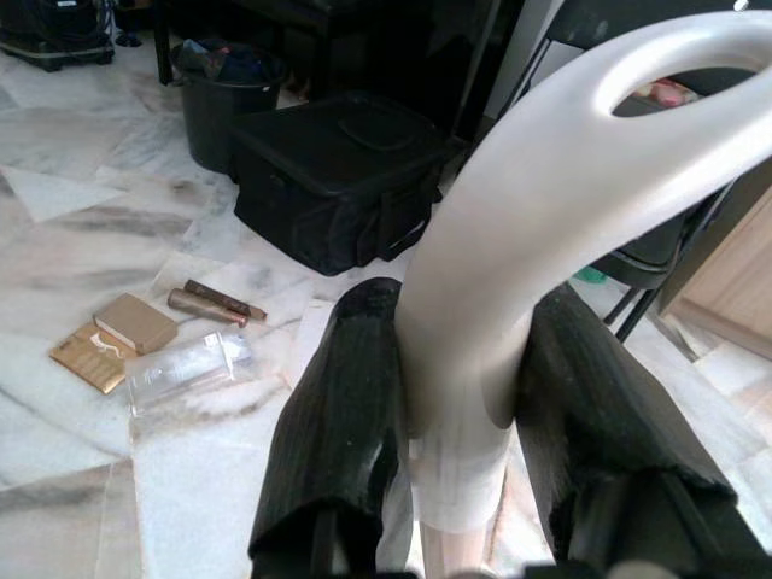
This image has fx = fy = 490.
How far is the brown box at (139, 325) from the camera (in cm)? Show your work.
Real size: about 12.7 cm
Endpoints: (108, 305), (165, 343)
Size in pixels = sqrt((165 - 108)^2 + (343 - 305)^2) = 69 px
Distance = focal length * real size / size in pixels = 490 * 12.7 / 69 = 90.2 cm
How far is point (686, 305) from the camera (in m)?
1.27
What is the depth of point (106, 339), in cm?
84.1
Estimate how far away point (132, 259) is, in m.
1.01
